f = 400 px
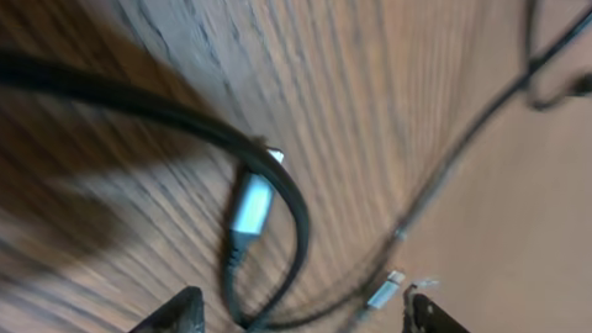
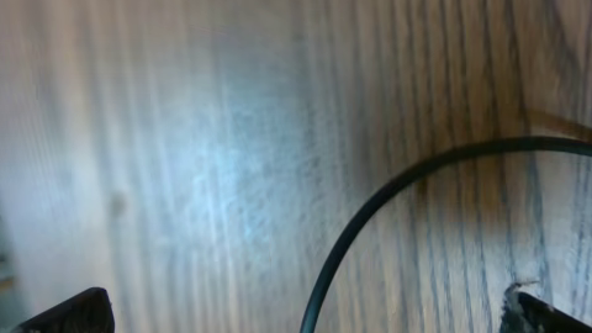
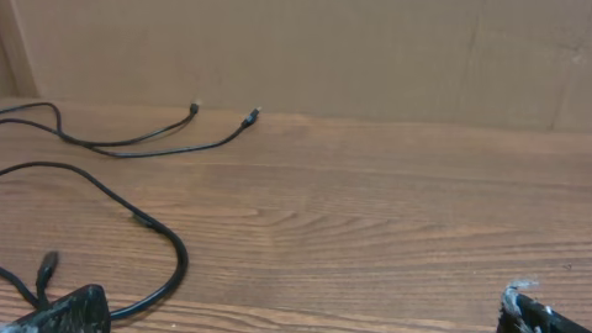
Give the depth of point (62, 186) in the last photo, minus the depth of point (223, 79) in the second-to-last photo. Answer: 0.299 m.
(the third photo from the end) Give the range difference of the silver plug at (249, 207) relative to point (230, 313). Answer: -0.033 m.
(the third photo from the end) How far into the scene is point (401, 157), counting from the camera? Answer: 0.178 m.
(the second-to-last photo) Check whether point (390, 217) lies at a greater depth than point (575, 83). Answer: Yep.
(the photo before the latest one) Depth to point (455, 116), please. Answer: 0.125 m.
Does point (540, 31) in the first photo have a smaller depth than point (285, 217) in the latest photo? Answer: Yep.
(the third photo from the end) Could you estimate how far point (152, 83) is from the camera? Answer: 0.087 m.
